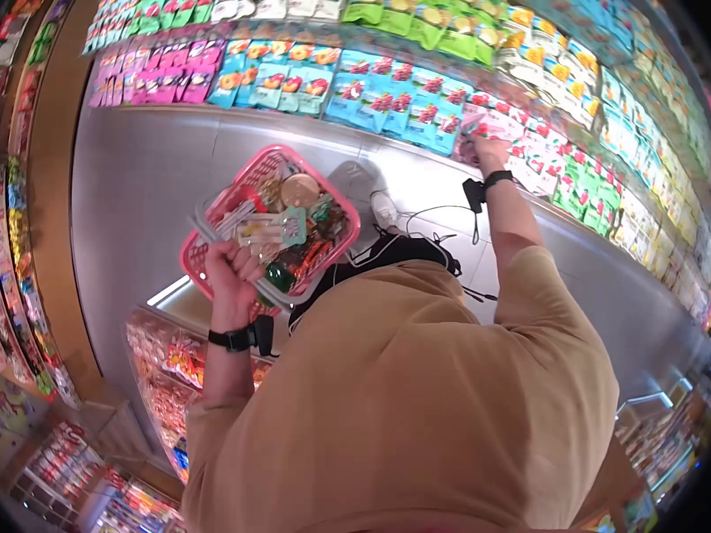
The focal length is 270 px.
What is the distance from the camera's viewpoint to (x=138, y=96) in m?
0.560

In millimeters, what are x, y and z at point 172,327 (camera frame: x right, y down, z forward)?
(-814, 287, 1004)

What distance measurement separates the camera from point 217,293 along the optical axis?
38.8 centimetres

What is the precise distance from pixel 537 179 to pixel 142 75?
4.402 ft

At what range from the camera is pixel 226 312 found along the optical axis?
39.3 cm

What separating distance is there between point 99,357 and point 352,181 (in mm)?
3021

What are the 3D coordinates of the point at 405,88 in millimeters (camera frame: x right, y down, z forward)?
(133, -438, 567)

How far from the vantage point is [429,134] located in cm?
60.9

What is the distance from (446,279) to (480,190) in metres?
0.199

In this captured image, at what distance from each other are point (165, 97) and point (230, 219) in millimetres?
498

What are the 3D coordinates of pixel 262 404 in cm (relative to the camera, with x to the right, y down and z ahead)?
(-10.3, 15.9, 27.1)

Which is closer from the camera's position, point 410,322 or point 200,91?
point 410,322

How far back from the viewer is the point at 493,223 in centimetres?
43.4

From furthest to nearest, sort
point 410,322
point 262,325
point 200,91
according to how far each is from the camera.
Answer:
point 200,91 > point 262,325 > point 410,322

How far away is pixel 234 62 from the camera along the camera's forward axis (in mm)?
548

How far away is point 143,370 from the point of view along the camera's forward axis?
989 mm

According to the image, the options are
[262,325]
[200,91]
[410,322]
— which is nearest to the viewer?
[410,322]

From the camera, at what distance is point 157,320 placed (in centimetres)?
98.3

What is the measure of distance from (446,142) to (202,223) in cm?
59.4

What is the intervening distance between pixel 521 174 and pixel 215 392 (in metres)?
0.859

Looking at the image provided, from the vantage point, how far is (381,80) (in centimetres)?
56.8
